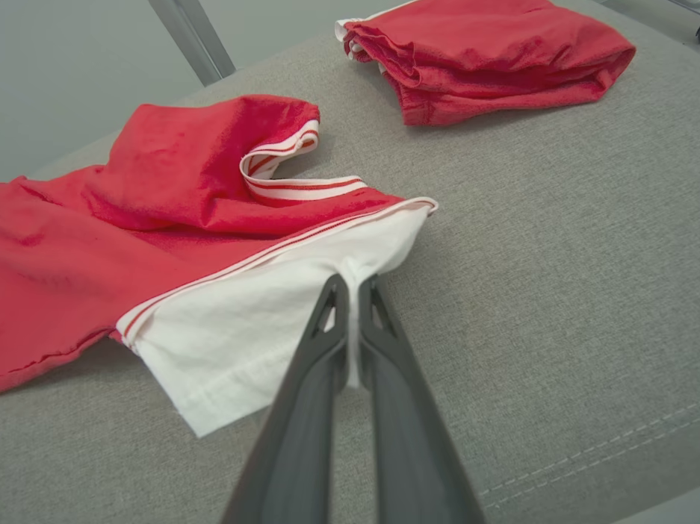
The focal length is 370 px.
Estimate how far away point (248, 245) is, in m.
0.233
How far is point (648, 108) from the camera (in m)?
0.231
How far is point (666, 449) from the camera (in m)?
0.153
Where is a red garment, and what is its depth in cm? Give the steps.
Position in the image: (480, 51)
Edge pixels: (381, 66), (613, 29)
Span in the image = √((613 − 381)² + (66 − 29)²) = 235 px
Actual span ≈ 15.7 cm
Distance from the camera = focal length × actual span ÷ span in the image = 370 × 15.7 ÷ 235 = 24.7 cm
